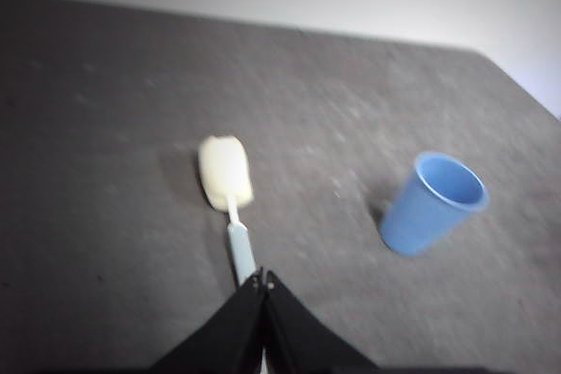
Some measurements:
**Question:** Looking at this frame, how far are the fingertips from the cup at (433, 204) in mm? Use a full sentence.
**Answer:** The distance separating the cup at (433, 204) from the fingertips is 362 mm.

